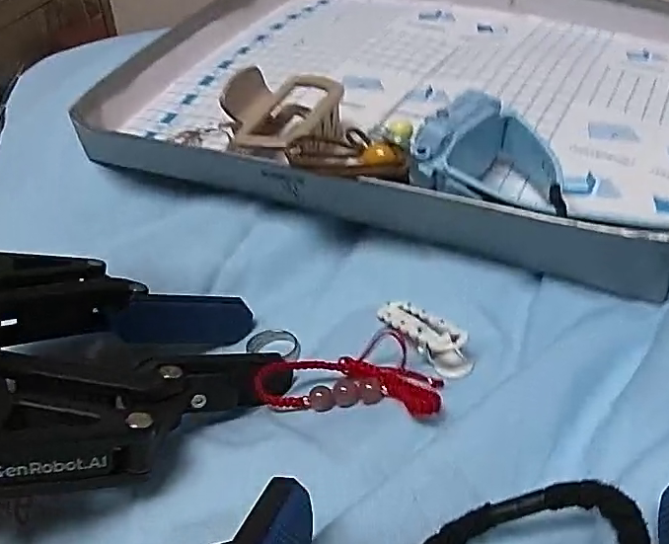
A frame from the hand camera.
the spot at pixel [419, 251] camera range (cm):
25.0
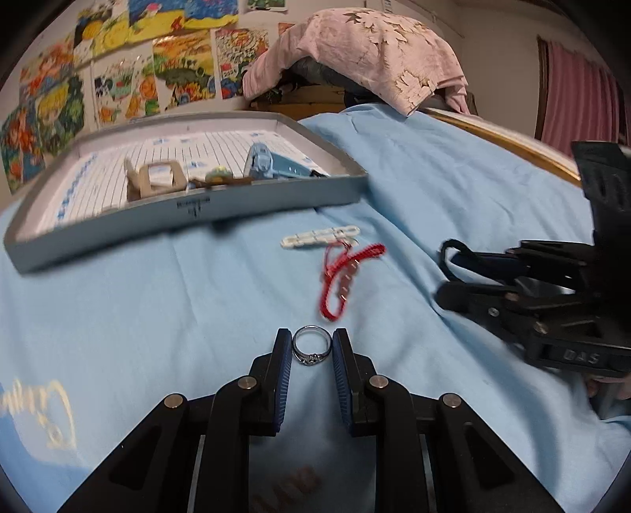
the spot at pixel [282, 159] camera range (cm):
21.1
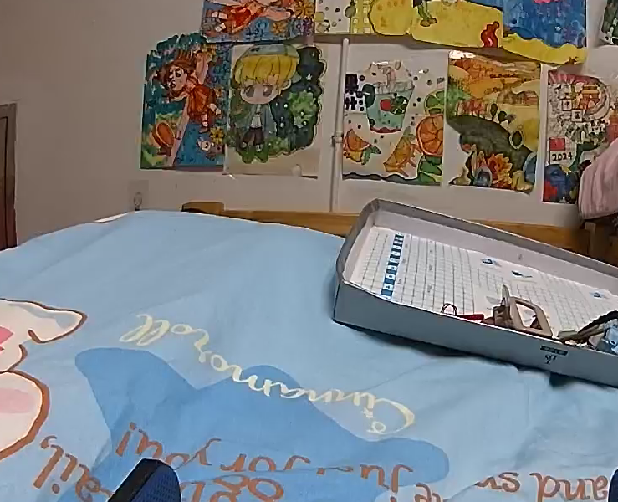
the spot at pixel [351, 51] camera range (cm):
129.1
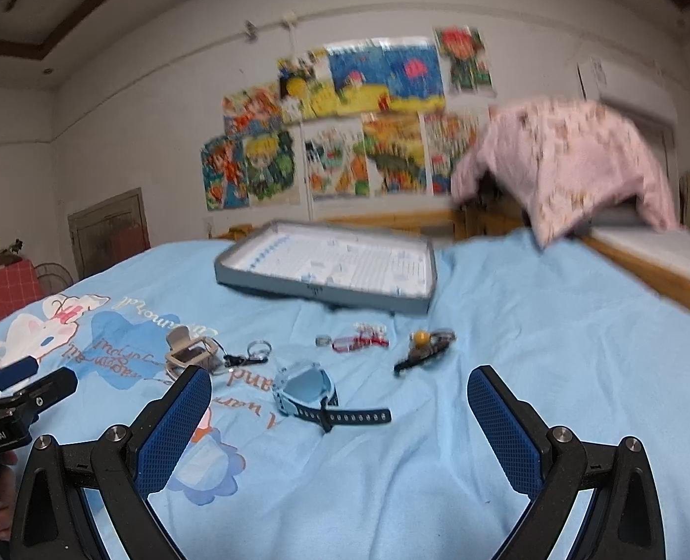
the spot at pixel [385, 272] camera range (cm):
53.1
